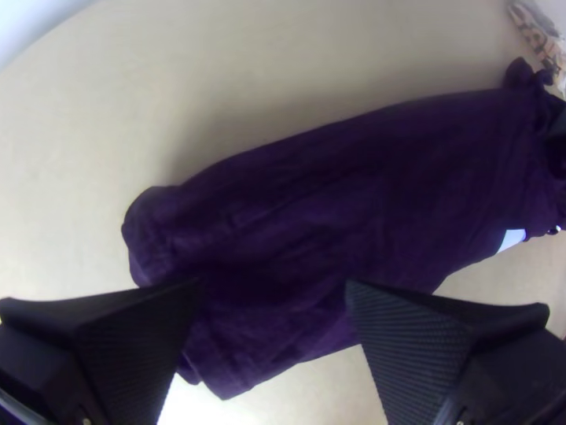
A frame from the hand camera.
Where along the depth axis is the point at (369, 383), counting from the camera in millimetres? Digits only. 212
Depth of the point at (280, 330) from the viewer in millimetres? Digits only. 134
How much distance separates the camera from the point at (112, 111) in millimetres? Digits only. 190
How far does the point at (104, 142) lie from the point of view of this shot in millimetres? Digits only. 189
